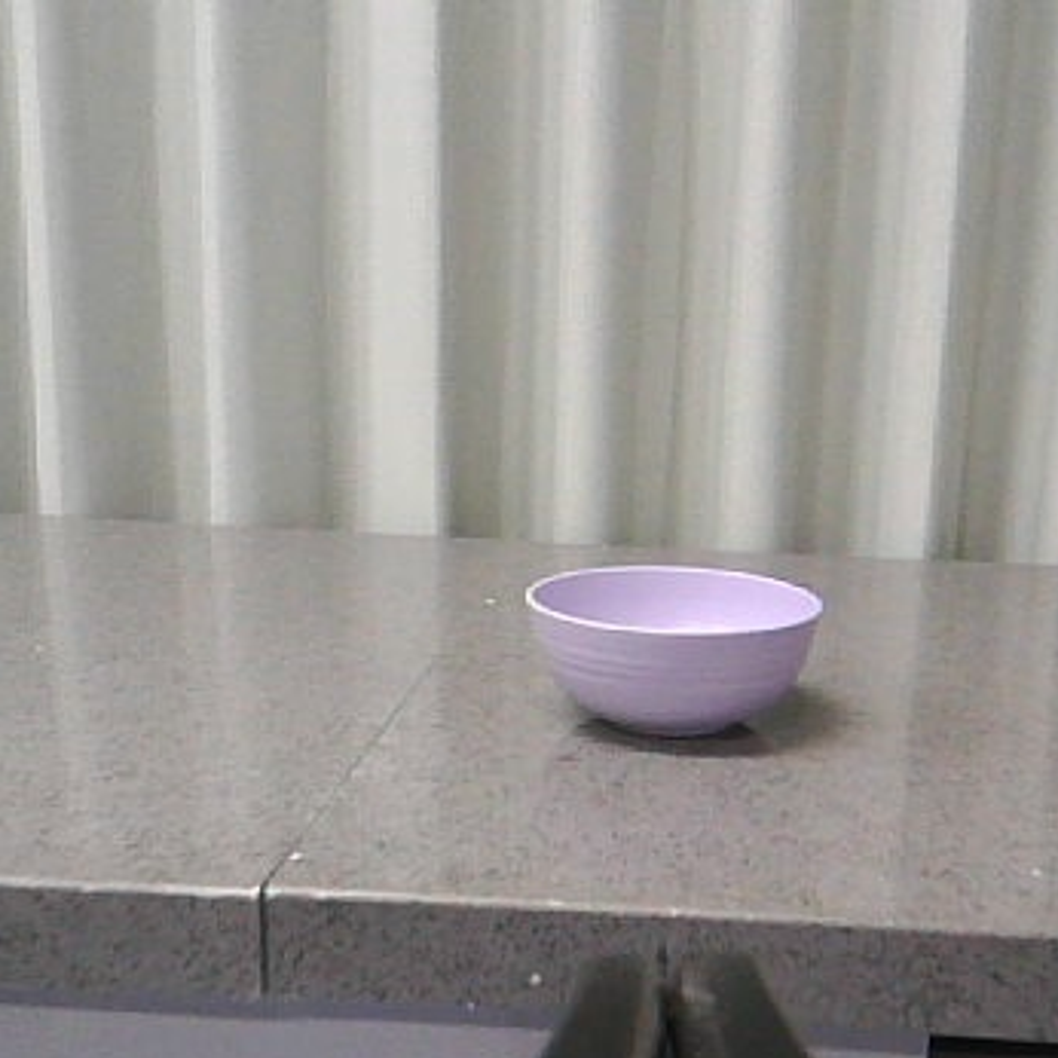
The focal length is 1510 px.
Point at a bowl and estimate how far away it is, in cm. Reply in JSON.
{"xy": [665, 649], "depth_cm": 63.0}
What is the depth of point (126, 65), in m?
1.06
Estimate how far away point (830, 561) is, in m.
1.09
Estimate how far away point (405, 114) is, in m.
1.03
